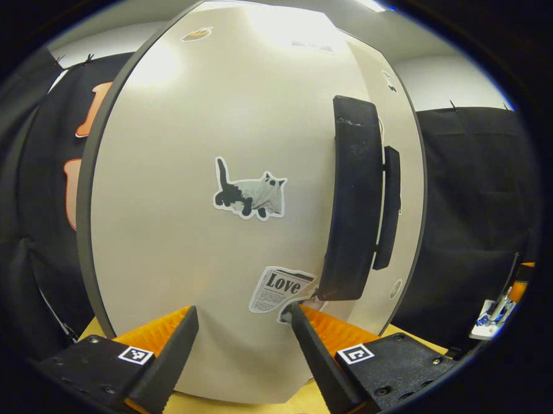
The depth of pixel (163, 137) is 0.114m.
Pixel (223, 311) and pixel (204, 280) sit about 0.040m from each other.
Pixel (146, 187) is at a depth of 0.113m.
Pixel (204, 280) has a depth from the camera of 0.134m.
The distance from the camera to pixel (223, 311) is 0.141m.
The image puts pixel (147, 227) at a depth of 0.115m.
Along the camera's viewing axis, pixel (197, 167) is 0.126m out.
